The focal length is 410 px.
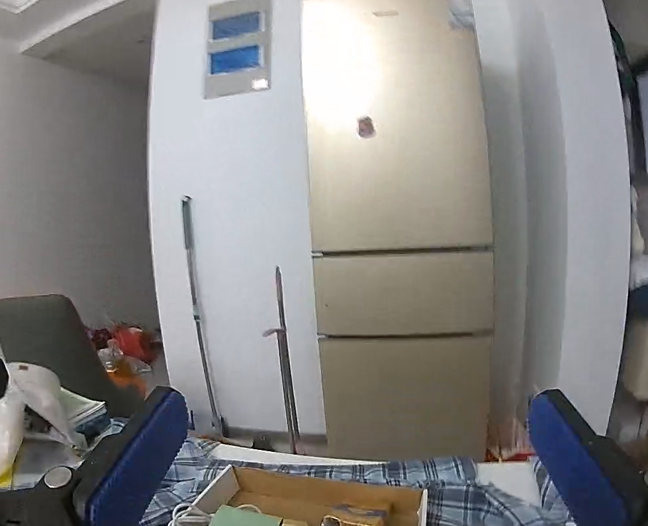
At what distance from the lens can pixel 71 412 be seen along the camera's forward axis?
56.7 centimetres

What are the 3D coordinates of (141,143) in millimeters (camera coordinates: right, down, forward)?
(-1750, -1135, 3502)

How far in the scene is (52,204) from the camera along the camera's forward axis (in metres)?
2.532

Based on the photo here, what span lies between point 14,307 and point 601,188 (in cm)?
184.9

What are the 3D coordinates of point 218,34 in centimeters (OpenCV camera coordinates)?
(-51.6, -108.1, 167.2)

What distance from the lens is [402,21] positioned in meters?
1.035

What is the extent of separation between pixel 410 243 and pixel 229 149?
3.313 feet

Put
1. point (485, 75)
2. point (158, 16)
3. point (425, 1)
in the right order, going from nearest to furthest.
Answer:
point (425, 1) < point (485, 75) < point (158, 16)

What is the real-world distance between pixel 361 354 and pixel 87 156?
2897 millimetres

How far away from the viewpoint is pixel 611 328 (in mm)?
1073

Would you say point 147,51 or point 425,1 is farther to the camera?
point 147,51

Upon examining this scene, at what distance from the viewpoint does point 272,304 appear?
1.767m

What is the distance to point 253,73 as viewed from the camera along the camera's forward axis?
166.1 cm

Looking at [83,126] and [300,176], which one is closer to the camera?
[300,176]

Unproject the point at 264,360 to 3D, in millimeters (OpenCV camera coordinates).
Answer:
(-276, 445, 1814)

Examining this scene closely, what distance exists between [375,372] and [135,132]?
333.2 cm

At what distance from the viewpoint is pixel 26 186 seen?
7.436 ft

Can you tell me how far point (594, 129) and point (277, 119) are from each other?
48.80 inches

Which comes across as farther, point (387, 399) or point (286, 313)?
point (286, 313)

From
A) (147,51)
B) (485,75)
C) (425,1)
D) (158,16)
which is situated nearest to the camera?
(425,1)

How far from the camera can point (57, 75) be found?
7.978 feet

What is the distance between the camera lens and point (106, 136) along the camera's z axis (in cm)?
305.2

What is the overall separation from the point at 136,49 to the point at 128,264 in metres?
1.841
